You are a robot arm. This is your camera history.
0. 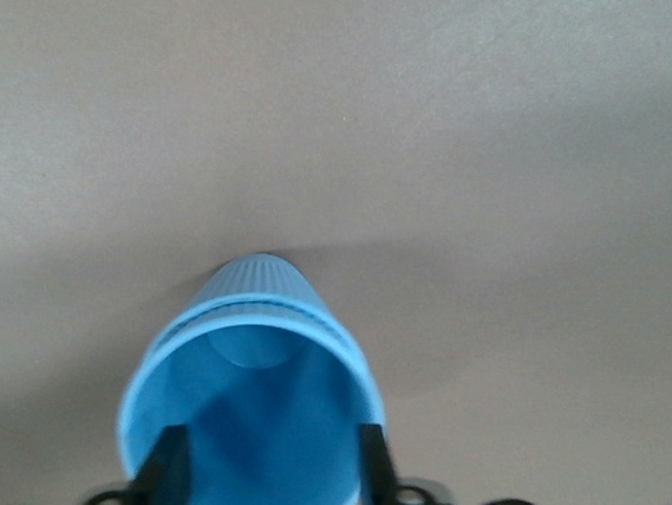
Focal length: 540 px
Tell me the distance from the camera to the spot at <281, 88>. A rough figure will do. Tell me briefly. Around 27 cm.
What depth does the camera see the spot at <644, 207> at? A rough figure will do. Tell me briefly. It's roughly 29 cm from the lens.
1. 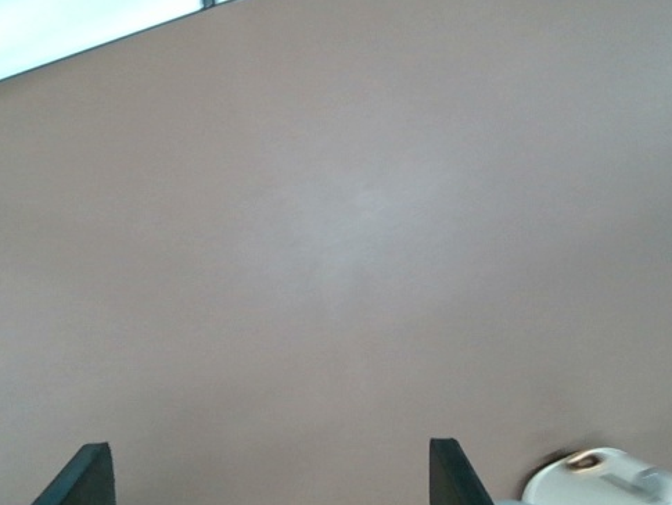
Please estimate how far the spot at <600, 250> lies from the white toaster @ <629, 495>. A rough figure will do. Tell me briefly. I'd say 26 cm.
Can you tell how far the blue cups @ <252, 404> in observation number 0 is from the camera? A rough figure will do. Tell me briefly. 24 cm, roughly.
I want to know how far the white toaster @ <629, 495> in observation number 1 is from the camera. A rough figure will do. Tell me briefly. It's about 49 cm away.
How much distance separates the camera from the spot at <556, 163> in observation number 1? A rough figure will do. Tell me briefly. 63 cm.
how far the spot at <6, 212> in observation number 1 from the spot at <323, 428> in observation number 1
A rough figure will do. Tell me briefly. Around 40 cm, point to point.
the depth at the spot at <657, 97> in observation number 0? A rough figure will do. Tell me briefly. About 28 cm from the camera.
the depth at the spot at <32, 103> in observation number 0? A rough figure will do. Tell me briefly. The depth is 27 cm.
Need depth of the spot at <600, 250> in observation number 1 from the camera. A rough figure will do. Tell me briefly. Somewhere near 63 cm.
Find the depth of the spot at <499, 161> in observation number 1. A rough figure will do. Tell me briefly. Roughly 62 cm from the viewpoint.
